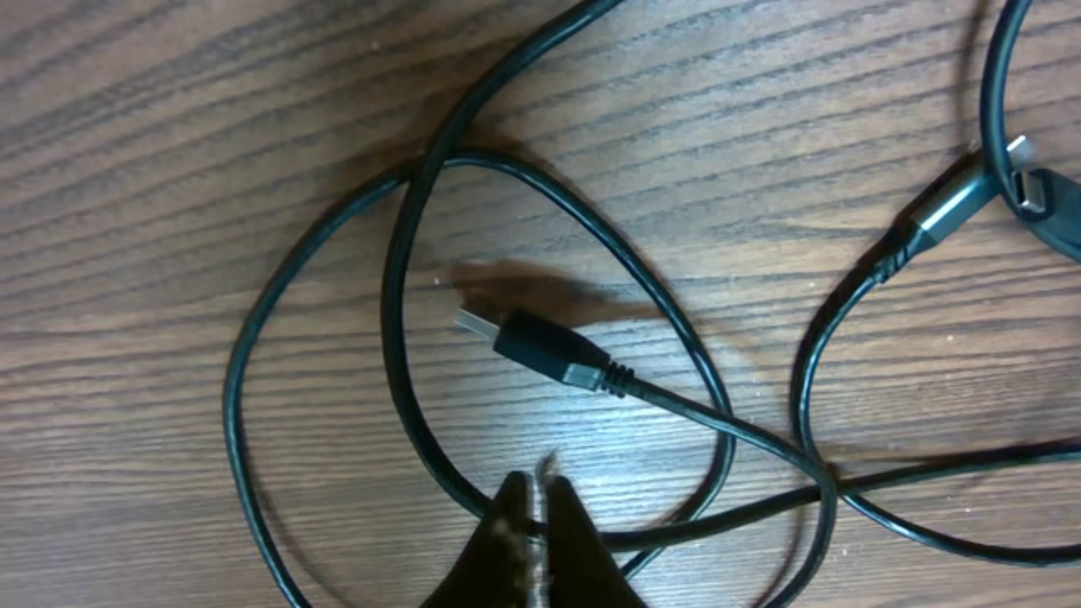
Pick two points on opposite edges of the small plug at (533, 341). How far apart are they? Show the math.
True span ≈ 4.8 cm
Endpoints: (464, 309), (625, 383)
Apparent span = √((625 - 464)² + (383 - 309)²) = 177 px
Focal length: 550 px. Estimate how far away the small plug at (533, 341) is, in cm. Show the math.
Depth = focal length · true span / apparent span = 550 · 4.8 / 177 = 14.9 cm
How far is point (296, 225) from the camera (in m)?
0.14
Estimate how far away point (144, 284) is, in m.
0.15
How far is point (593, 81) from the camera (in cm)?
12.4
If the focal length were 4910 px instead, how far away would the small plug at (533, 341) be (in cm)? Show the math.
Depth = focal length · true span / apparent span = 4910 · 4.8 / 177 = 133.2 cm
